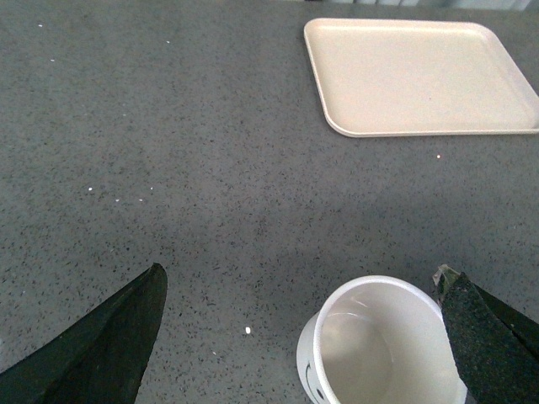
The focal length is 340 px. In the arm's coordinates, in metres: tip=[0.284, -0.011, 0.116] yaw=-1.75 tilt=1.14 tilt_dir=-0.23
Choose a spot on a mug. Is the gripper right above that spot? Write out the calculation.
Mug: pixel (375, 345)
Going straight down, the gripper lands at: (246, 375)
Offset right in the image: about 0.103 m
Offset up in the image: about 0.025 m
Image right, in the arm's axes = (cos(yaw), sin(yaw)) = (cos(-1.75), sin(-1.75)) = (-0.178, -0.984)
Image up, in the arm's axes = (-sin(yaw), cos(yaw)) = (0.984, -0.178)
Move = offset right * image right + offset up * image up = 0.103 * (-0.178, -0.984) + 0.025 * (0.984, -0.178) = (0.006, -0.106) m
New position = tip + move = (0.284, -0.011) + (0.006, -0.106) = (0.290, -0.117) m
Length of the move = sqrt(0.006^2 + (-0.106)^2) = 0.106 m
Lined up (within 0.02 m)? 0.106 >= 0.02, so no
